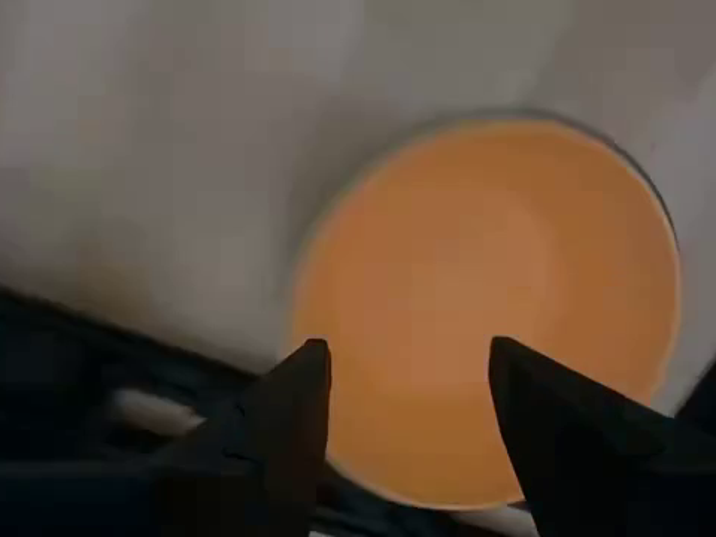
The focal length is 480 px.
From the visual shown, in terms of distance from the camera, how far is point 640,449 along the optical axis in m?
0.058

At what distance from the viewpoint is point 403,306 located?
25.8 centimetres

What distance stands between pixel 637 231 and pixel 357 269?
13.3 cm

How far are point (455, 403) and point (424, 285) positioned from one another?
0.074 metres

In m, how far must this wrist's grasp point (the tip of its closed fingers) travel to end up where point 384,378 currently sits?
0.163

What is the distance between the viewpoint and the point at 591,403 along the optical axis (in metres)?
0.072

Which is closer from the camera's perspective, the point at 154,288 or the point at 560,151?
the point at 560,151

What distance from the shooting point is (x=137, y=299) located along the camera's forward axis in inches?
9.60

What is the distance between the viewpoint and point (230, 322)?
10.01 inches

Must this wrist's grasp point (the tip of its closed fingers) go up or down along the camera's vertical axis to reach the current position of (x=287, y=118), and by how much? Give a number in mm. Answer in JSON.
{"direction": "up", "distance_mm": 90}

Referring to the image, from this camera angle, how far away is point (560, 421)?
74 mm

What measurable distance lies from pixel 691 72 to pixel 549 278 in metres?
0.127

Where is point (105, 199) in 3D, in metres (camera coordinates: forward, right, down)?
(0.226, -0.118, -0.032)

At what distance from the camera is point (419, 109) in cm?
23.2

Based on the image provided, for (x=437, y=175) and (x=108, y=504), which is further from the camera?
(x=437, y=175)

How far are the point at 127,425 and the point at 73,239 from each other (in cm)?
10.0

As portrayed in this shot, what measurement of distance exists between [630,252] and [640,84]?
0.088 metres

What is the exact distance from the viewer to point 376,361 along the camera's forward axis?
0.870 feet

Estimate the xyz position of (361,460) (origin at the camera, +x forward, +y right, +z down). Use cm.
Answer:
(23.2, 0.2, 9.2)

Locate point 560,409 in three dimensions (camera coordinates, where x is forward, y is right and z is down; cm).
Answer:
(7.3, 3.1, 2.2)

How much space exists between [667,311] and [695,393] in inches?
4.88

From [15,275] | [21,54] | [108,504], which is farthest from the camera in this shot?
[15,275]

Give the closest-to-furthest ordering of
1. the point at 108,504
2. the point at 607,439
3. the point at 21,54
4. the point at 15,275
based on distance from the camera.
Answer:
1. the point at 108,504
2. the point at 607,439
3. the point at 21,54
4. the point at 15,275

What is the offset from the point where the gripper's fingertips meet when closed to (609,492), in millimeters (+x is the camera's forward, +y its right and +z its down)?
(-47, 21, 9)

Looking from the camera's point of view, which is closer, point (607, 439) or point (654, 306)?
point (607, 439)

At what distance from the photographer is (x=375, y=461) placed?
9.26 inches

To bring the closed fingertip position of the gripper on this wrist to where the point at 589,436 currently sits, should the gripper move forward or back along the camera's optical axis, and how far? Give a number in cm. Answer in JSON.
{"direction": "back", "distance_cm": 4.4}
